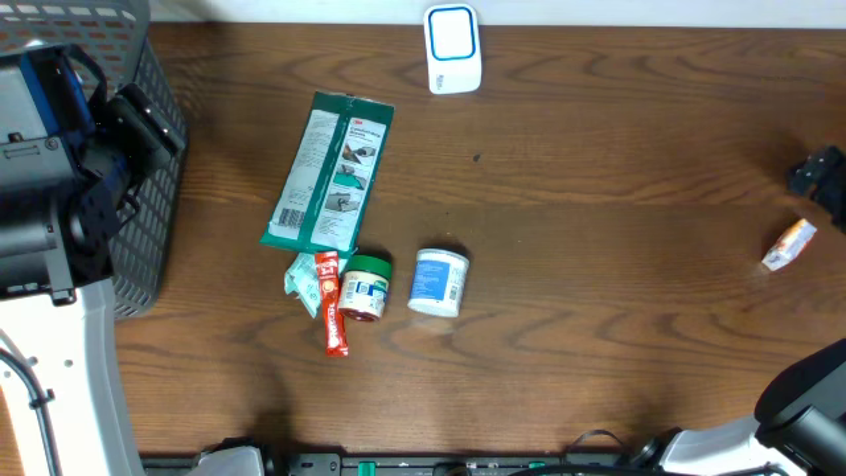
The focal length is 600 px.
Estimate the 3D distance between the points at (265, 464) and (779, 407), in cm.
52.8
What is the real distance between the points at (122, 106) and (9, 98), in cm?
13.3
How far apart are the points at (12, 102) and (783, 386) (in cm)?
59.6
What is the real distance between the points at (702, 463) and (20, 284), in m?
0.614
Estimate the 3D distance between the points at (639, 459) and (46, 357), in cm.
63.5
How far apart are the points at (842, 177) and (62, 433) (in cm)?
80.3
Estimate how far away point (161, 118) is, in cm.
52.4
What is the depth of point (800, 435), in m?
0.471
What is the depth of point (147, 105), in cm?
52.2
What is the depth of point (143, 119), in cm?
52.0
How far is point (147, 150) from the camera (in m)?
0.511
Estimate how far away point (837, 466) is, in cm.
46.4
